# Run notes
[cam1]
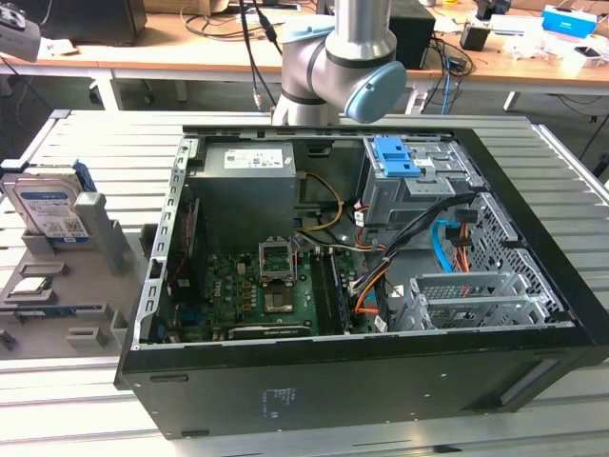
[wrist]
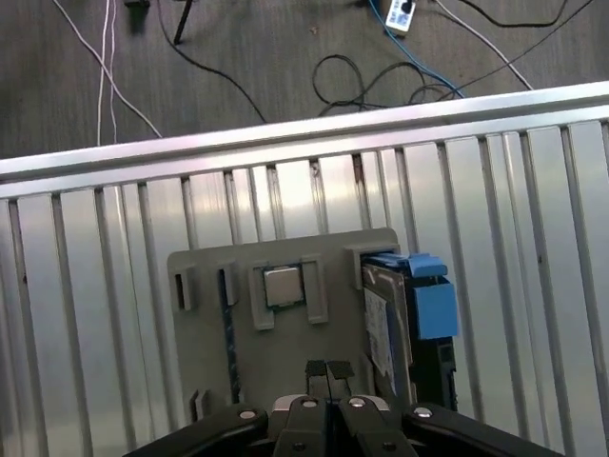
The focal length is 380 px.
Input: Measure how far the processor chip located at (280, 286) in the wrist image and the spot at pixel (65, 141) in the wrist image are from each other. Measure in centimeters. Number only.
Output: 118.6
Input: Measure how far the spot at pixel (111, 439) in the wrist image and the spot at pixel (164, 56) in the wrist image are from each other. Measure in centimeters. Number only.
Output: 117.2
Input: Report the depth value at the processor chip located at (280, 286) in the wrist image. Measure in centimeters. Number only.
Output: 32.8
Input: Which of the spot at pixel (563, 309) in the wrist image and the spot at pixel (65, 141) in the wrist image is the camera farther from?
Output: spot at pixel (65, 141) in the wrist image
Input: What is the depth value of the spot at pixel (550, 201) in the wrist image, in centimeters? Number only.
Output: 35.3
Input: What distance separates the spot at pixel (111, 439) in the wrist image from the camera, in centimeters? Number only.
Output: 34.0
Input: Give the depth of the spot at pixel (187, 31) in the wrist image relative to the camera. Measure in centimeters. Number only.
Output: 120.1
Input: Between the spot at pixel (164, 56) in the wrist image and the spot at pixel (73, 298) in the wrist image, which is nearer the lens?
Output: spot at pixel (73, 298) in the wrist image
